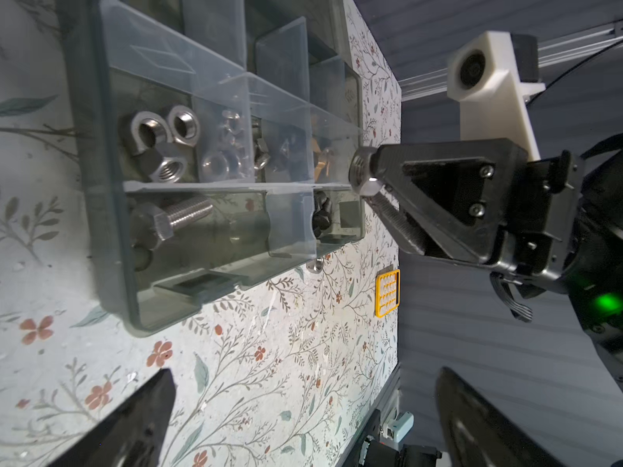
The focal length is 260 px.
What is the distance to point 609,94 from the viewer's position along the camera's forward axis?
1.803ft

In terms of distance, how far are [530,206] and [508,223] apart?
0.01 metres

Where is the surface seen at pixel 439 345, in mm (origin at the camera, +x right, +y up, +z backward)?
(343, -282, -716)

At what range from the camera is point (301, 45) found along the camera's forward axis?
214 mm

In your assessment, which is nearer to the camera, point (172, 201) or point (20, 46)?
point (20, 46)

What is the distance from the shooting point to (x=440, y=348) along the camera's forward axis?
2.339 ft

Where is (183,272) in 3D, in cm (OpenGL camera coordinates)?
(-9.3, -2.6, -18.7)

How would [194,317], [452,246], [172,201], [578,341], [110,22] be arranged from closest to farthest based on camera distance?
1. [110,22]
2. [452,246]
3. [172,201]
4. [194,317]
5. [578,341]

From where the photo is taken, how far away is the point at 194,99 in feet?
0.61

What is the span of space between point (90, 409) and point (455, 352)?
0.77 meters

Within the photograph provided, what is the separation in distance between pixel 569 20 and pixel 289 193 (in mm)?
694

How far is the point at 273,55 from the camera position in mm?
230

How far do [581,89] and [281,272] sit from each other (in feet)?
2.51

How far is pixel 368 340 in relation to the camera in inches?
21.04

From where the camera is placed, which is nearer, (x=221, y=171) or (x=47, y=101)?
(x=47, y=101)

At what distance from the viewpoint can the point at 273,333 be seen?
27.7cm

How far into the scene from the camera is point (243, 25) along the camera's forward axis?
15.5 centimetres

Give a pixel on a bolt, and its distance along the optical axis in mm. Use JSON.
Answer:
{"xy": [176, 220], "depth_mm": 163}
